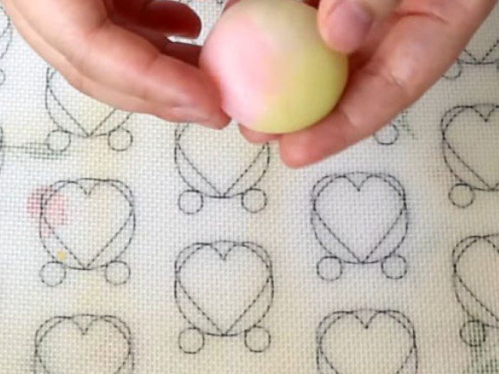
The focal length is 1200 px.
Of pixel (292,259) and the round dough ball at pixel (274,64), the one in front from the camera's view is the round dough ball at pixel (274,64).
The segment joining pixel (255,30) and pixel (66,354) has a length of 5 in.
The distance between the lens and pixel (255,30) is 13 in.
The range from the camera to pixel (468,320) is 16 in.
